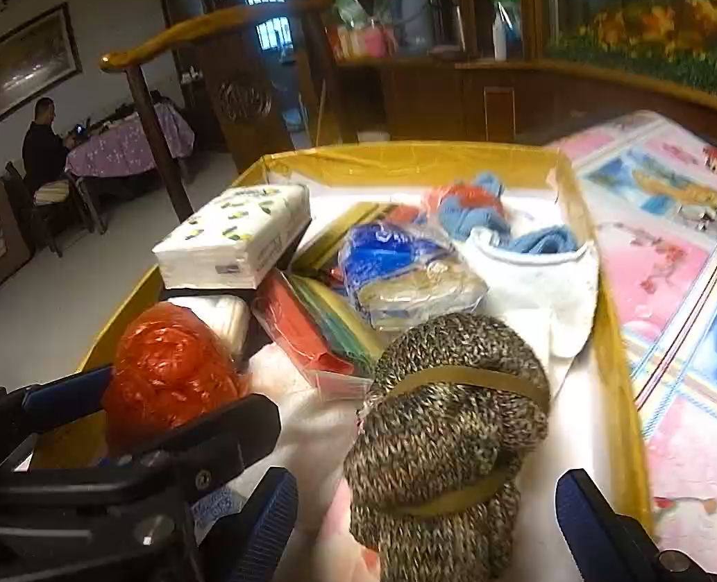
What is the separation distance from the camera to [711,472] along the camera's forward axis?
0.117m

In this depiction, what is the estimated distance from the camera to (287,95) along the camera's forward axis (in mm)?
3438

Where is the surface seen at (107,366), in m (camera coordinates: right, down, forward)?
(-0.119, 0.030, 0.173)

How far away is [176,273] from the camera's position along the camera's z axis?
0.615ft

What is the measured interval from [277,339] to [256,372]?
0.016 metres

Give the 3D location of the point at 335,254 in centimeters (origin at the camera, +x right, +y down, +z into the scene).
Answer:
(-1.3, -2.0, 23.6)

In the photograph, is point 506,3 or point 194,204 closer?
point 506,3

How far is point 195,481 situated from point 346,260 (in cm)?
11.7

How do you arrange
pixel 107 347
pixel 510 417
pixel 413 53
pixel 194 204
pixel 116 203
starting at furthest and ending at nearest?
pixel 116 203 > pixel 194 204 > pixel 413 53 > pixel 107 347 > pixel 510 417

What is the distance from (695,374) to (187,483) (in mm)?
216

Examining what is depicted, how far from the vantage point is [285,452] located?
0.470 ft

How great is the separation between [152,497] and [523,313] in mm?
139

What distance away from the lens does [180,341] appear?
0.474ft

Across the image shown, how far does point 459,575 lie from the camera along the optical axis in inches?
3.16

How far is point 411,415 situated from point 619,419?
0.076 metres

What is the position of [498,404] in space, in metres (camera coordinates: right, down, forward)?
(0.034, 0.027, 0.096)

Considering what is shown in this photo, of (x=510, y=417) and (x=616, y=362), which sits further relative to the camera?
(x=616, y=362)

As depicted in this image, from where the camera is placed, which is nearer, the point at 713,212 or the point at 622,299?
the point at 622,299

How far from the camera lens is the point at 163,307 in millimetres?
158

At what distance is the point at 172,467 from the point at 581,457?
0.141m

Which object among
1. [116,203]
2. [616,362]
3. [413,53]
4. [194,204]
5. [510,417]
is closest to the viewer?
[510,417]

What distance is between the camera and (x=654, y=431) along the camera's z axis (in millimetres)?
141

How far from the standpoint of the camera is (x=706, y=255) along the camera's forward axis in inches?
8.96
